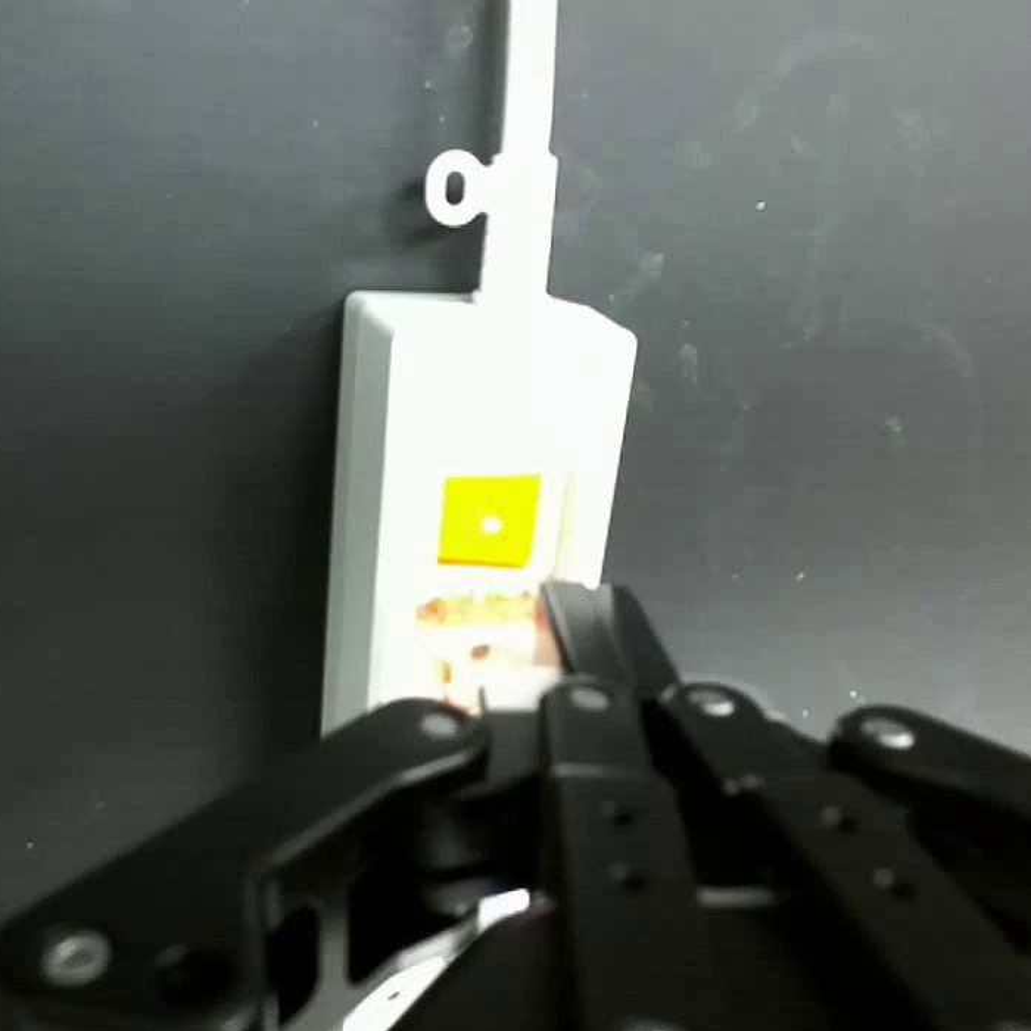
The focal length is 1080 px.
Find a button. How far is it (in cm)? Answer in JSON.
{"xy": [491, 505], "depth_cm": 22.0}
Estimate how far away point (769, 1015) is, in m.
0.08
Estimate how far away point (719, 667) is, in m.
0.30
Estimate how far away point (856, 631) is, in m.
0.31
